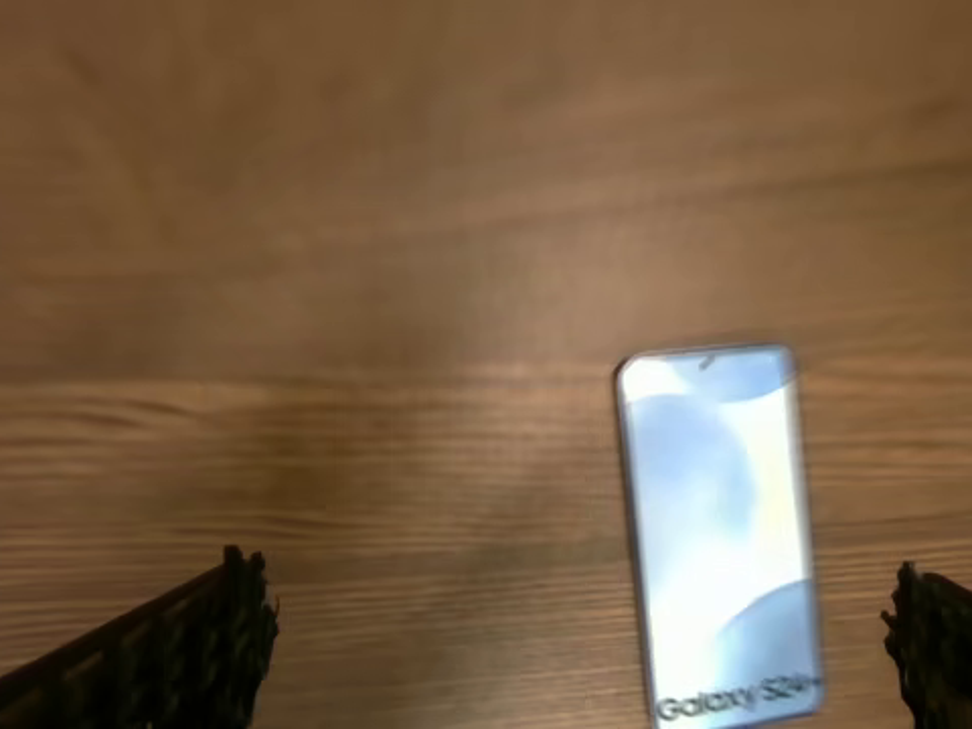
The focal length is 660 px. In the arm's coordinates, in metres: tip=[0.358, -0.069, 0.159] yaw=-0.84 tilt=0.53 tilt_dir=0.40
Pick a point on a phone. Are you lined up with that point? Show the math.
Phone: pixel (703, 397)
Where the gripper would land: (500, 468)
Error right in the image ≈ 0.082 m
Error up in the image ≈ 0.030 m
Image right, in the arm's axes = (cos(yaw), sin(yaw)) = (cos(-0.84), sin(-0.84)) = (0.667, -0.745)
Image up, in the arm's axes = (-sin(yaw), cos(yaw)) = (0.745, 0.667)
Move = error right × image right + error up × image up = 0.082 × (0.667, -0.745) + 0.030 × (0.745, 0.667) = (0.077, -0.041) m
Target = tip + move = (0.358, -0.069) + (0.077, -0.041) = (0.435, -0.110) m
Length of the move = √(0.077² + (-0.041)²) = 0.087 m
Lined up (within 0.02 m)? 0.087 ≥ 0.02, so no
